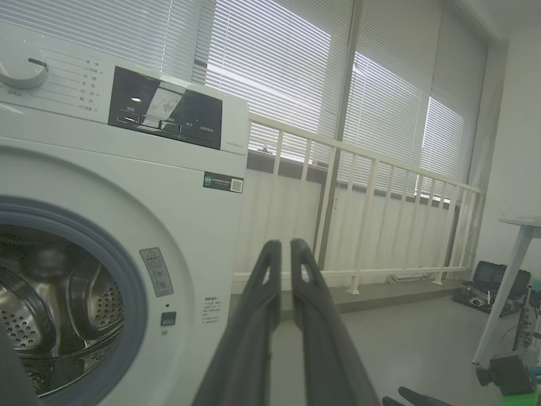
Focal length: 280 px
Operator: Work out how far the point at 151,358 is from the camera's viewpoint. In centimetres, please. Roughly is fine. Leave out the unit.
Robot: 44
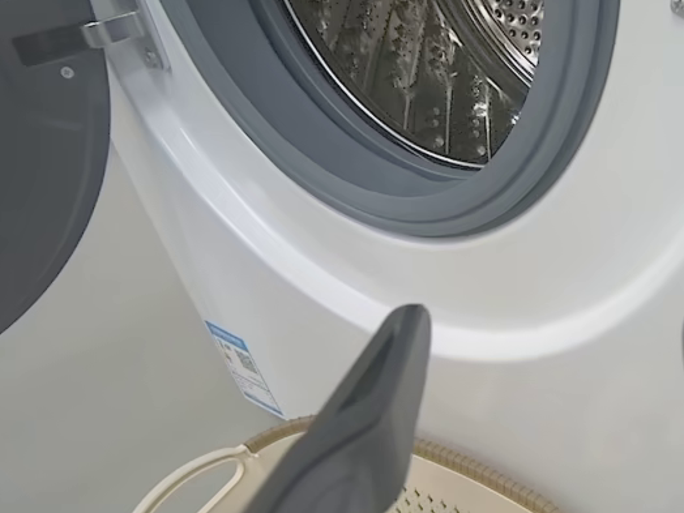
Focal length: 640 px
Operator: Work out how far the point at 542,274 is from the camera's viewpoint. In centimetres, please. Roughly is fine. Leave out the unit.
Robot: 33
